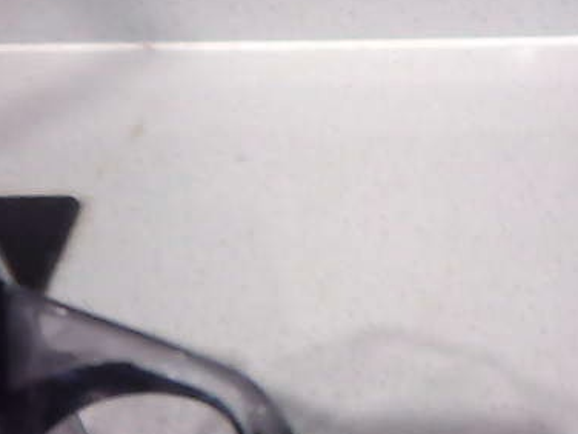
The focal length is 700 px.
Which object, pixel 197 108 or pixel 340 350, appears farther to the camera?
pixel 197 108

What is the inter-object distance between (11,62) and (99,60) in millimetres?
39

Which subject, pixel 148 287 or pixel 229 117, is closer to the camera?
pixel 148 287

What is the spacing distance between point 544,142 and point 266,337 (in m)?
0.138

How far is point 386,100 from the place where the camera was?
295mm

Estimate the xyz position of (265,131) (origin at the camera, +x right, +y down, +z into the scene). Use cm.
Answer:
(-1.0, -3.5, 28.6)

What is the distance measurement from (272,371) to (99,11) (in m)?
0.203

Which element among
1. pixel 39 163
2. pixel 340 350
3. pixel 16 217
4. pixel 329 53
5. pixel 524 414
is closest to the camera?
pixel 524 414

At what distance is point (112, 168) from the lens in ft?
0.901

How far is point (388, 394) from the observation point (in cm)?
19.1

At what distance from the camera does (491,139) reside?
0.887 feet

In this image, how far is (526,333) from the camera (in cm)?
20.2

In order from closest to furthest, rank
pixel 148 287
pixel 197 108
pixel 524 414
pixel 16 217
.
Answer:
pixel 524 414
pixel 148 287
pixel 16 217
pixel 197 108

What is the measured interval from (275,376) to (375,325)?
0.033 metres

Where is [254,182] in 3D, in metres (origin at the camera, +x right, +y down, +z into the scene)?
(-0.013, -0.013, 0.262)

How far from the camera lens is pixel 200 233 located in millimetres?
245

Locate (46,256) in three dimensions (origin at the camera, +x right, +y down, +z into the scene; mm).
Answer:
(-77, 13, 237)

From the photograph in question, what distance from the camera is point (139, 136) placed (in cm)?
28.9

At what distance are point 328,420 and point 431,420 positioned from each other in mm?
28

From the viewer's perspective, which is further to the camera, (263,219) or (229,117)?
(229,117)

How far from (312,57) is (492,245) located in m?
0.138

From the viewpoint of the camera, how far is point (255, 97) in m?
0.304

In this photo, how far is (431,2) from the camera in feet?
1.021
